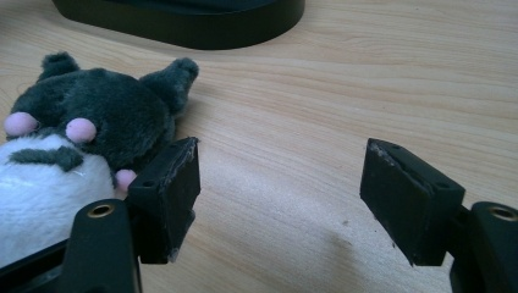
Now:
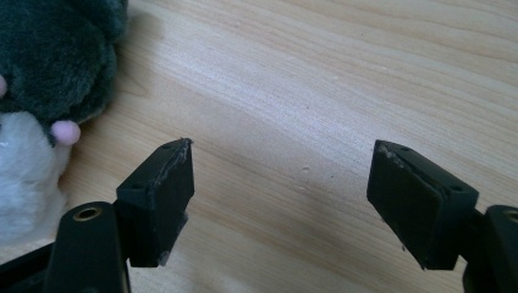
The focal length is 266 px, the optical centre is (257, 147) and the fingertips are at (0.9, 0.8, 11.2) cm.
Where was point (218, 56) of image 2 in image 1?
[257, 129]
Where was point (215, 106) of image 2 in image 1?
[255, 167]
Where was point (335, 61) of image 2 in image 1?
[362, 128]
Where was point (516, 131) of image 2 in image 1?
out of view
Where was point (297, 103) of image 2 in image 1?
[331, 163]
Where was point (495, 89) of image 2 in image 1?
out of view
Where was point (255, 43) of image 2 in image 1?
[289, 118]
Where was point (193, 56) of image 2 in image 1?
[236, 129]
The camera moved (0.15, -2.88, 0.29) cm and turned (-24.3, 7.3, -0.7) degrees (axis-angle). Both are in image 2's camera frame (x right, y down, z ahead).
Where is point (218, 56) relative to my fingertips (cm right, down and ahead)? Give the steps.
Match in image 1: (257, 129)
Lens distortion: small
Corrected for the turn = (257, 129) rotated by (24.3, -7.3, 0.7) degrees = (221, 3)
Parallax in y = 3 − 56 = -53 px
Pixels from centre = 3 − 147 = -144 px
Depth = (focal length × move down − pixels from centre × move ahead) ÷ parallax = (266 × (-2.88) − (-144) × 0.29) ÷ (-53) = (-766.08 − (-41.76)) ÷ (-53) = -724.32 ÷ (-53) = 13.7 cm
Right of the camera = (x − centre x) × depth ÷ focal length = (218 − 257) × 13.7 ÷ 266 = -2.0 cm
Down from the camera = (y − centre y) × depth ÷ focal length = (56 − 147) × 13.7 ÷ 266 = -4.7 cm
Offset = (right, down, depth) − fingertips = (-2.0, -4.7, 13.7) − (0.9, 0.8, 11.2) = (-2.9, -5.5, 2.5) cm
Would the fingertips close on that exact spot? no
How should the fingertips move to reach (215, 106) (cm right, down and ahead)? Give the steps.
Match in image 1: (255, 167)
Lens distortion: small
Corrected for the turn = (255, 167) rotated by (24.3, -7.3, 0.7) degrees = (220, 49)
Parallax in y = 49 − 106 = -57 px
Pixels from centre = 49 − 147 = -98 px
Depth = (focal length × move down − pixels from centre × move ahead) ÷ parallax = (266 × (-2.88) − (-98) × 0.29) ÷ (-57) = (-766.08 − (-28.42)) ÷ (-57) = -737.66 ÷ (-57) = 12.9 cm
Right of the camera = (x − centre x) × depth ÷ focal length = (215 − 257) × 12.9 ÷ 266 = -2.0 cm
Down from the camera = (y − centre y) × depth ÷ focal length = (106 − 147) × 12.9 ÷ 266 = -2.0 cm
Offset = (right, down, depth) − fingertips = (-2.0, -2.0, 12.9) − (0.9, 0.8, 11.2) = (-2.9, -2.8, 1.7) cm
Would the fingertips close on that exact spot? no
